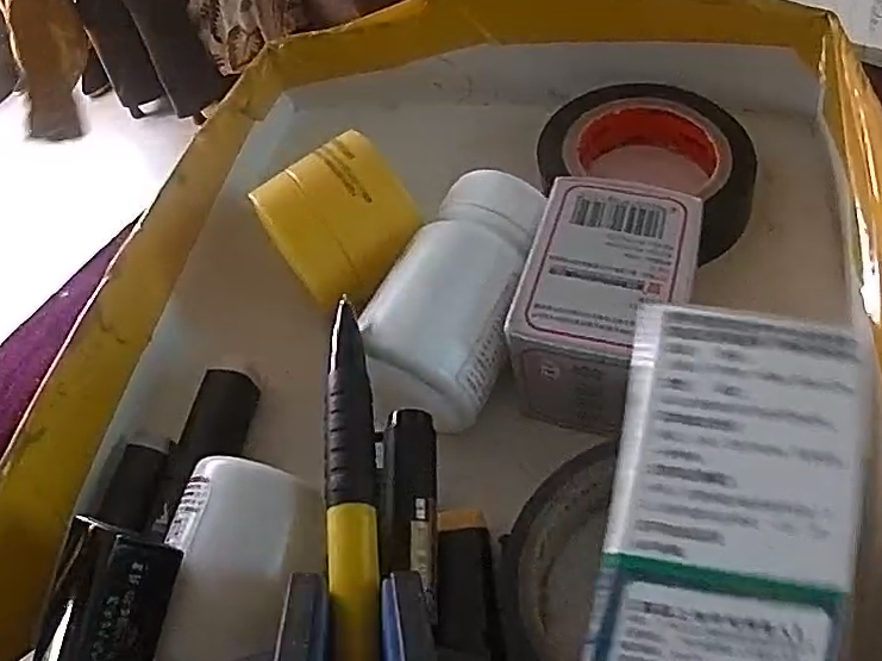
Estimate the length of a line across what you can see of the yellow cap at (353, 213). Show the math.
Real span ≈ 3.4 cm
Edges: (284, 262), (400, 182)
Span in pixels = sqrt((400 - 284)^2 + (262 - 182)^2) = 141 px
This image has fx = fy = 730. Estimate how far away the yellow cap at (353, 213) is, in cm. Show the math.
Depth = focal length * real span / span in pixels = 730 * 3.4 / 141 = 17.6 cm
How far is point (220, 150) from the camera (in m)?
0.22
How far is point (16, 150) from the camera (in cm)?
215.8
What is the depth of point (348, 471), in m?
0.13
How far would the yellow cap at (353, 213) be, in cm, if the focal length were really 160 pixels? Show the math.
Depth = focal length * real span / span in pixels = 160 * 3.4 / 141 = 3.9 cm
